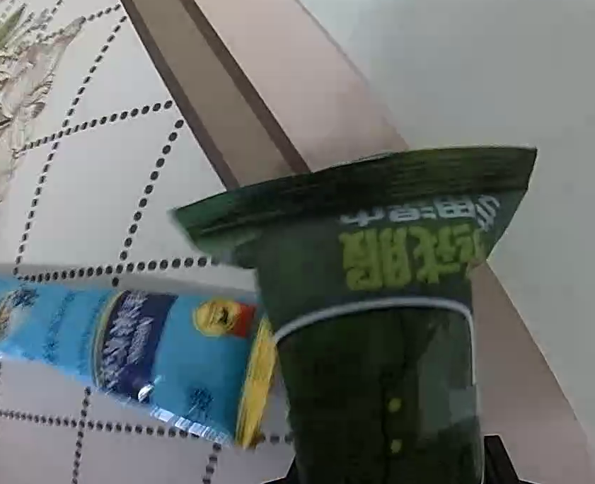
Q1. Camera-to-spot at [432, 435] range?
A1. 2.9 inches.

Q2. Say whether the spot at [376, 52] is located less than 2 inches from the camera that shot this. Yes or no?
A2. No.

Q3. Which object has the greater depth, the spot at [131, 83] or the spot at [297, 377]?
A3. The spot at [131, 83].

